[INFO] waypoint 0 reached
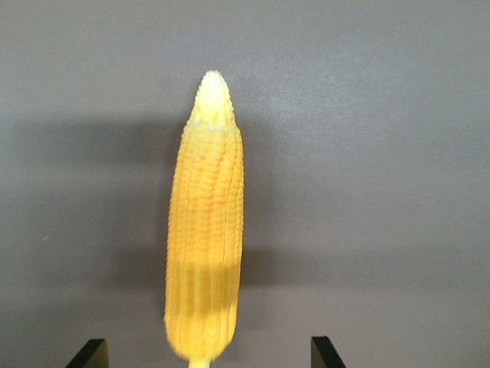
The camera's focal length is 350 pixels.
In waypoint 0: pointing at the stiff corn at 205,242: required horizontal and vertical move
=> left by 0.2 in / up by 1.6 in
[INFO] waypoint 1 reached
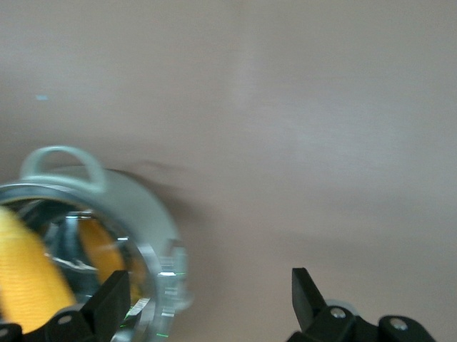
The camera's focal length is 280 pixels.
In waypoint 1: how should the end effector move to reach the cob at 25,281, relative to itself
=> left by 6.9 in / down by 1.9 in / forward by 3.2 in
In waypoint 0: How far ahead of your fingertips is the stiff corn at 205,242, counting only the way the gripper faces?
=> approximately 1.7 in
